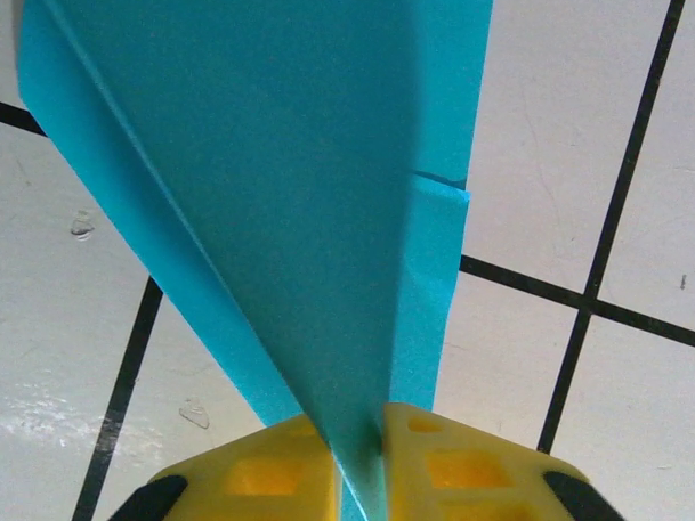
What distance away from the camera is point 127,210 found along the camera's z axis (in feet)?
0.306

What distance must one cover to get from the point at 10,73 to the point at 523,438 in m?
0.141

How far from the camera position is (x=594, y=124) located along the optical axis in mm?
111

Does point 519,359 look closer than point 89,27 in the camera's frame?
No

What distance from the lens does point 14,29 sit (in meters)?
0.092

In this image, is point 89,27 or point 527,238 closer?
point 89,27

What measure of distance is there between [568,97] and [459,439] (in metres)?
0.087

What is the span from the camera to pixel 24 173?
0.306 feet

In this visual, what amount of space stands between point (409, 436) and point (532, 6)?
4.06 inches

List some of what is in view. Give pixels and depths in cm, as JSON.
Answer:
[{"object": "paper", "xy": [284, 179], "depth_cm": 9.3}]

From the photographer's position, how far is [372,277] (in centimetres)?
9.7

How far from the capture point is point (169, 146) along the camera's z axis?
0.090m

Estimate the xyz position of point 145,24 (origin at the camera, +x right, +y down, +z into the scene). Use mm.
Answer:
(-40, -47, 89)

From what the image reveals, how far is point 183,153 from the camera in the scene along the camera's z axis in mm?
91

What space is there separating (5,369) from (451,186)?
4.11 inches

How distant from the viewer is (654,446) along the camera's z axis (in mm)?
116

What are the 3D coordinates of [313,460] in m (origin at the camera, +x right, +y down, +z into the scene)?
(-0.005, 0.030, 0.068)
